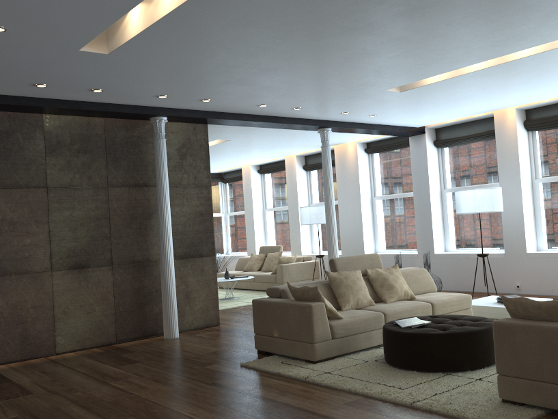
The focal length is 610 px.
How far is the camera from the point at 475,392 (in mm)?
4473

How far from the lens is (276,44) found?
5499 mm

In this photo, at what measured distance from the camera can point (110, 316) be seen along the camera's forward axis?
25.4 ft

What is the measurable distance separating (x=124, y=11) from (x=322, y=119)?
5.36 meters

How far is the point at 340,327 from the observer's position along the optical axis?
597cm

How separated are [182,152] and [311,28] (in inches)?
151

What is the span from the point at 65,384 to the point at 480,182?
7700 millimetres

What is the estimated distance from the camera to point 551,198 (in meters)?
9.57

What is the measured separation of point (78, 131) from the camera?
301 inches

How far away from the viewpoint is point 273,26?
16.4 feet

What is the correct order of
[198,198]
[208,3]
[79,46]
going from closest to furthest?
[208,3] < [79,46] < [198,198]

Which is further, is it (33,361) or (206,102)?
(206,102)

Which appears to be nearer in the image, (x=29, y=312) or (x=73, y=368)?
(x=73, y=368)

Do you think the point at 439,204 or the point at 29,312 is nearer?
the point at 29,312

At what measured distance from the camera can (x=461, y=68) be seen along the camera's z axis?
22.2 feet

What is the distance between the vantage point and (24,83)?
6.29m

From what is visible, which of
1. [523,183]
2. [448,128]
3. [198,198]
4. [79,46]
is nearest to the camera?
[79,46]

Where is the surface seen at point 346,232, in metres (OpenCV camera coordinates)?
(1.44, 0.48, 12.86)

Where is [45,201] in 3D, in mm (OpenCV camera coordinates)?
(-2803, -91, 7346)

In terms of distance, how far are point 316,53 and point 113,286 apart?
4.01 metres

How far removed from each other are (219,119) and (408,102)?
2690mm

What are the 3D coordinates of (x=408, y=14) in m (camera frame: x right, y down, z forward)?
(1.05, -1.59, 4.88)

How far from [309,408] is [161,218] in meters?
4.14
